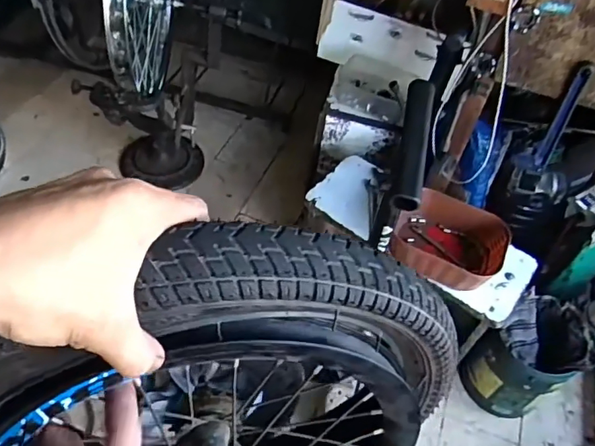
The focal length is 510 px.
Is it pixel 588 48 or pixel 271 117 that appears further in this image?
pixel 271 117

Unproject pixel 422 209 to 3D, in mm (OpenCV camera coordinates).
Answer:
(258, -28, 1055)

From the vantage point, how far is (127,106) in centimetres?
96.2

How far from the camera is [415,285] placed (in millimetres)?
301

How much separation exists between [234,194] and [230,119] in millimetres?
337

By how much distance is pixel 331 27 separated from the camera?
1.20 metres

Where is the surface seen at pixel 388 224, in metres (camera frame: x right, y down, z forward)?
(0.130, 0.002, 0.732)

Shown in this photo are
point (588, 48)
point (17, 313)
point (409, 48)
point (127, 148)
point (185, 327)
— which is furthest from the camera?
point (127, 148)

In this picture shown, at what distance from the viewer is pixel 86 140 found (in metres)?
1.39

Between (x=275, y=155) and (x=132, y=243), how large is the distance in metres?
1.26

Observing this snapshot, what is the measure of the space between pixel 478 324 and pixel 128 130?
1045 mm

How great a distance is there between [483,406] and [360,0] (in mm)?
987

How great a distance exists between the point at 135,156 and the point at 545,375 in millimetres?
1093

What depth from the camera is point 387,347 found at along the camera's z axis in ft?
1.17

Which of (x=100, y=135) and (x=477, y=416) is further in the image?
(x=100, y=135)

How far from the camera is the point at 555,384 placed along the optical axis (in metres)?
0.93

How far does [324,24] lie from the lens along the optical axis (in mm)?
1202

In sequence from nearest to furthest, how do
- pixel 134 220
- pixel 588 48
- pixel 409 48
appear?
1. pixel 134 220
2. pixel 588 48
3. pixel 409 48

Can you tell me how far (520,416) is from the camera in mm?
1059

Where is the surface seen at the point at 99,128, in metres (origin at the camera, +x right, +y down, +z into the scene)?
(-0.550, -0.263, 1.414)

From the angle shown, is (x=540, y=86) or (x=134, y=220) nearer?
(x=134, y=220)

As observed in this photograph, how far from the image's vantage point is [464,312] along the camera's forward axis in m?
0.95

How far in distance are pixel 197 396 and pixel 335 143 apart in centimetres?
90.5
